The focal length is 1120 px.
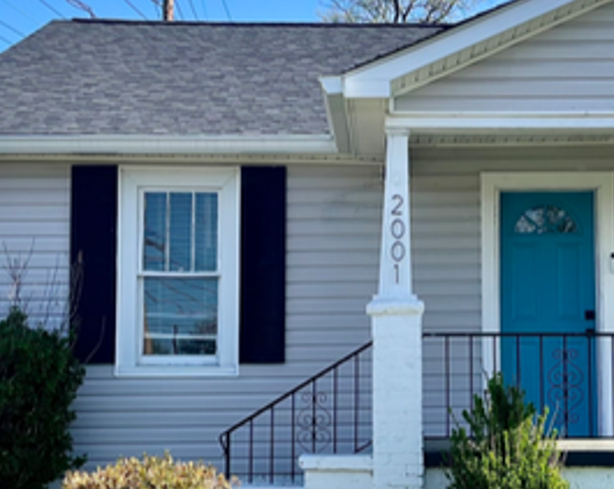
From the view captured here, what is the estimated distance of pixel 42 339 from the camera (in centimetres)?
890

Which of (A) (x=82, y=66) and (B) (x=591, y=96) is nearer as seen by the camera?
(B) (x=591, y=96)

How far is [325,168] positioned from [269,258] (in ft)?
2.90

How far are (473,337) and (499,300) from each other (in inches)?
30.9

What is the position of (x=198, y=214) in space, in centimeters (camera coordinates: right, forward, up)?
(-88, 958, 25)

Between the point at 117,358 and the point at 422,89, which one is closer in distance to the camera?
the point at 422,89

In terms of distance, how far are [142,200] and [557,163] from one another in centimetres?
344

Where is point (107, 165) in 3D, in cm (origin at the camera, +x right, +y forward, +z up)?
(-160, 954, 65)

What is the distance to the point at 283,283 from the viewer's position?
9.33 metres

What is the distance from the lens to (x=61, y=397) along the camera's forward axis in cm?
889

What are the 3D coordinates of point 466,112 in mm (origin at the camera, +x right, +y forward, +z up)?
(1057, 7369, 876)

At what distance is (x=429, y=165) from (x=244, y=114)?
1695 mm

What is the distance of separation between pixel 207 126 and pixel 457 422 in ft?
10.5

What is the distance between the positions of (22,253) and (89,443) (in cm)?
164

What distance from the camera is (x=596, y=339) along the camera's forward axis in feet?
28.7

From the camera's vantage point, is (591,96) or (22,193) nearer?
(591,96)

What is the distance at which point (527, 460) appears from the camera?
22.2ft

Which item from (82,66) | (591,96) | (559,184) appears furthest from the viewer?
(82,66)

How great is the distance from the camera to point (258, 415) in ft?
28.4

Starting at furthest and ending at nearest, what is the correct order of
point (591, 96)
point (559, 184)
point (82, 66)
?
point (82, 66) > point (559, 184) > point (591, 96)

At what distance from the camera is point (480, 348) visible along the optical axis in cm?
880

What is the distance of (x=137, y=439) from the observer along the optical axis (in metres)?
9.34

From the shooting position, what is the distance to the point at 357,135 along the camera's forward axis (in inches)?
338
